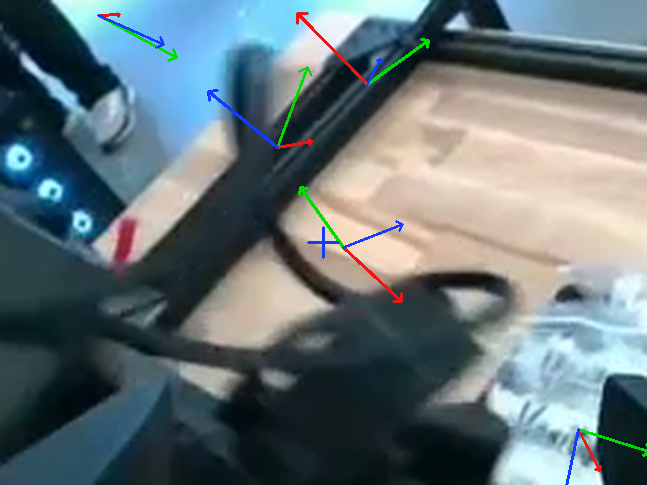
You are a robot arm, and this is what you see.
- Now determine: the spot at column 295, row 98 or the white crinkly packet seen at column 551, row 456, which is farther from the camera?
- the spot at column 295, row 98
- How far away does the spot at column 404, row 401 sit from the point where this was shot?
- 9.7 inches
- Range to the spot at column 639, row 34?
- 81.6 inches
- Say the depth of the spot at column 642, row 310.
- 16.0 inches
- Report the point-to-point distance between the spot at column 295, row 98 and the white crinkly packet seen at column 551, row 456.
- 19.9 inches
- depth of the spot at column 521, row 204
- 23.6 inches
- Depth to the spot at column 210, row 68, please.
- 119.5 inches
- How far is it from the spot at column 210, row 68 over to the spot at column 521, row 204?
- 99.9 inches
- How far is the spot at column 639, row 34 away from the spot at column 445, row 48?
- 58.2 inches
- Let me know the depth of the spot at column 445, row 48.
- 29.5 inches
